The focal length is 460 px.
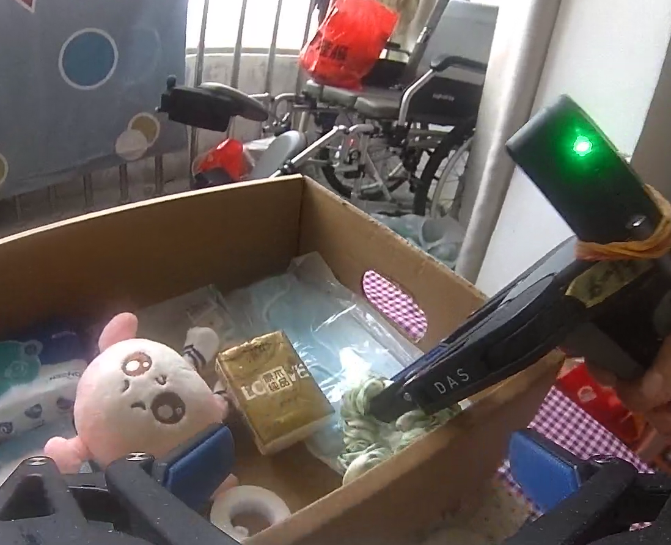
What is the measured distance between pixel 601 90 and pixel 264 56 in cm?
127.8

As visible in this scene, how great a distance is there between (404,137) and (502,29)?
0.387 m

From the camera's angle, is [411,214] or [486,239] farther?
[411,214]

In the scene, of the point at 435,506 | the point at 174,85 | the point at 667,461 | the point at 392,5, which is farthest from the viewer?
the point at 392,5

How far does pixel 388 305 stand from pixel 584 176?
0.745 feet

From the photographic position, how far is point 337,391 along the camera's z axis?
31.4 centimetres

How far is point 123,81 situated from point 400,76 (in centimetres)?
95.4

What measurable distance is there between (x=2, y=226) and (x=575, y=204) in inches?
70.26

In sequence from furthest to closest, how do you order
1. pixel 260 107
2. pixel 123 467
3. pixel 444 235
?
pixel 444 235
pixel 260 107
pixel 123 467

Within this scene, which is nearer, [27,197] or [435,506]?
[435,506]

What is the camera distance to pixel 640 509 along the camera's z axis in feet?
0.222

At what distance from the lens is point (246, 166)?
4.691 ft

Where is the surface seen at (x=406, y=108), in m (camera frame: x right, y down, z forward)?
(0.175, -0.425, 1.119)

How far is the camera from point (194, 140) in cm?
166.5

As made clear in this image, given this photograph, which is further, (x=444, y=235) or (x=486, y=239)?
(x=444, y=235)

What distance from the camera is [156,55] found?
1364 mm

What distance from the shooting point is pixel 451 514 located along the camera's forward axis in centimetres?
25.8

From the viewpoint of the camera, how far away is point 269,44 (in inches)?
63.87

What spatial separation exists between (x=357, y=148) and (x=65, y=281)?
0.930 m

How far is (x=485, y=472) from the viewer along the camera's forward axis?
263mm

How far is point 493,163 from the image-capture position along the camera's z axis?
1.024m

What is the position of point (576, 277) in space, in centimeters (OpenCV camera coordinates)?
(8.5, 0.0, 14.7)

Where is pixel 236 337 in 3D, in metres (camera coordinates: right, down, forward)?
(-0.076, 0.048, 0.342)
